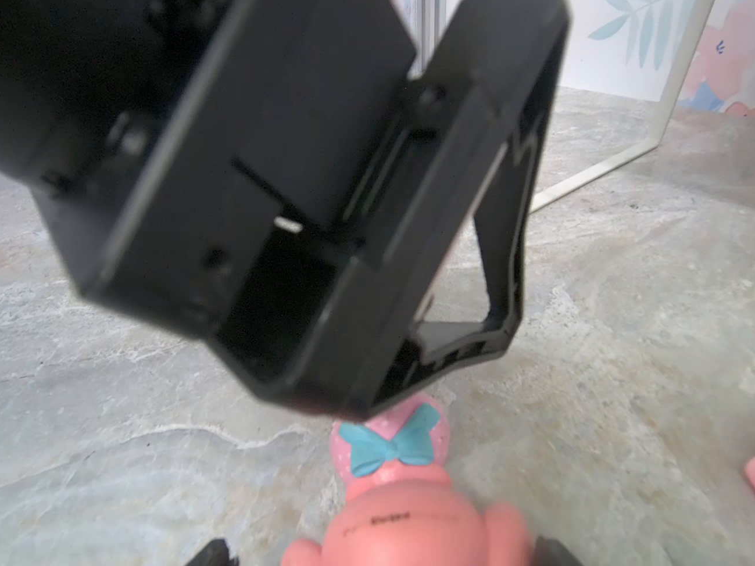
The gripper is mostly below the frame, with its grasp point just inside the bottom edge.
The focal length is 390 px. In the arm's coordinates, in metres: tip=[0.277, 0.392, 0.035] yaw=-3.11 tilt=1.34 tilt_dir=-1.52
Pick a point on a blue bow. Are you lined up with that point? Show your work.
Blue bow: at (375, 450)
Where the gripper would land if lowered vertically: (390, 561)
Offset right in the picture ~ -0.004 m
Offset up in the picture ~ 0.022 m
Picture right, in the arm's axes = (cos(yaw), sin(yaw)) = (cos(-3.11), sin(-3.11)) = (-1.000, -0.032)
Picture up, in the arm's axes = (-sin(yaw), cos(yaw)) = (0.032, -1.000)
Move = offset right * picture right + offset up * picture up = -0.004 * (-1.000, -0.032) + 0.022 * (0.032, -1.000) = (0.005, -0.022) m
Target = tip + move = (0.277, 0.392) + (0.005, -0.022) = (0.282, 0.370) m
Length of the move = sqrt(0.005**2 + (-0.022)**2) = 0.023 m
Lined up (within 0.02 m)? 0.023 >= 0.02, so no
